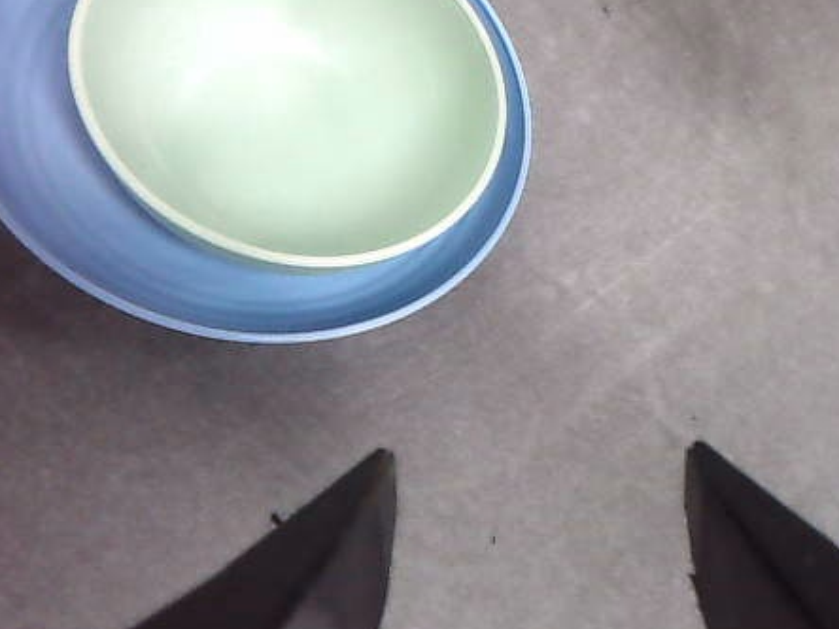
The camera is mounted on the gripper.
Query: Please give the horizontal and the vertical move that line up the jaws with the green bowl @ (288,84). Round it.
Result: 10 centimetres to the left, then 2 centimetres up.
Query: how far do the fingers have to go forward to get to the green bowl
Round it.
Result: 24 centimetres.
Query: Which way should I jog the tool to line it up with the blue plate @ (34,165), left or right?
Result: Left.
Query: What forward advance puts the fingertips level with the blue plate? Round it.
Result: 16 centimetres.
